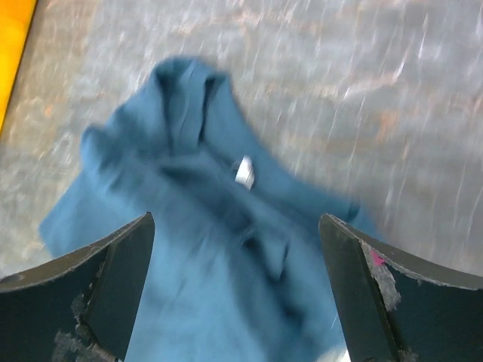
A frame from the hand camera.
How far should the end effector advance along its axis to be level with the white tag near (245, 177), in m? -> Something like 0.067 m.
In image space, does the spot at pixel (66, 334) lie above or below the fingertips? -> The spot at pixel (66, 334) appears below the fingertips in the photo.
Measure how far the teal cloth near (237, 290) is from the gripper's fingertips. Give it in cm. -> Approximately 6.3 cm.
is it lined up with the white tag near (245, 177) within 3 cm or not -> No
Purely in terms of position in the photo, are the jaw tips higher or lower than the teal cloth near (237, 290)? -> In the photo, the jaw tips appear higher than the teal cloth near (237, 290).
